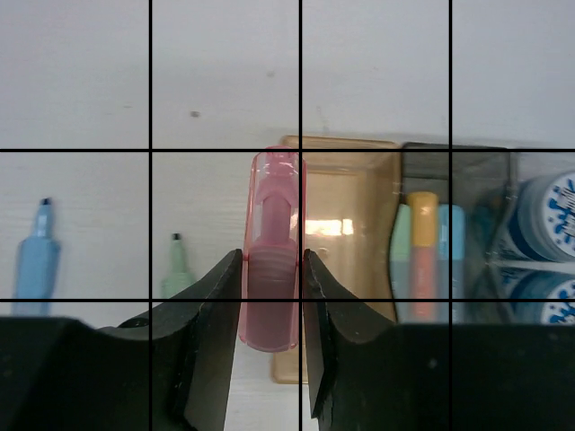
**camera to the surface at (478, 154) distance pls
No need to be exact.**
24 centimetres

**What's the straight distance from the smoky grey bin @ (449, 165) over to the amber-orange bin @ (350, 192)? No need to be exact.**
8 centimetres

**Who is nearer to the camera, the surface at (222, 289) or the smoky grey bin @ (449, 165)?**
the surface at (222, 289)

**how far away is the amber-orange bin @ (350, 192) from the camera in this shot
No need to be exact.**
30 centimetres

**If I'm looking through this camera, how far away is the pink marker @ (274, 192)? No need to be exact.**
14 centimetres

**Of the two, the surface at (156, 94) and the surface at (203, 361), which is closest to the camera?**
the surface at (203, 361)

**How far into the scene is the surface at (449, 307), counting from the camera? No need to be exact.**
28 centimetres

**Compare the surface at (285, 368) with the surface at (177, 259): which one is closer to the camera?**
the surface at (285, 368)

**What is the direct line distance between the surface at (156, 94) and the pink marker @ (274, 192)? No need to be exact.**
21 centimetres

